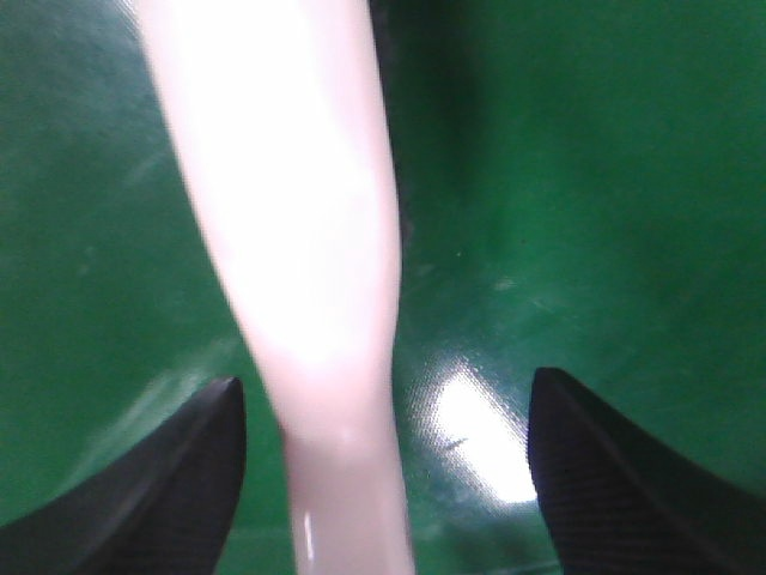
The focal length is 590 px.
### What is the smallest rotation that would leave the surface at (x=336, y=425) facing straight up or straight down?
11°.

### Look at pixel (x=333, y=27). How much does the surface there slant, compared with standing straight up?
53°.

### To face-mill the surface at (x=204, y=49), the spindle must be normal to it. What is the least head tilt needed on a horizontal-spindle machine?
80°.

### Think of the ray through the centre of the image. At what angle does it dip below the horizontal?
70°.

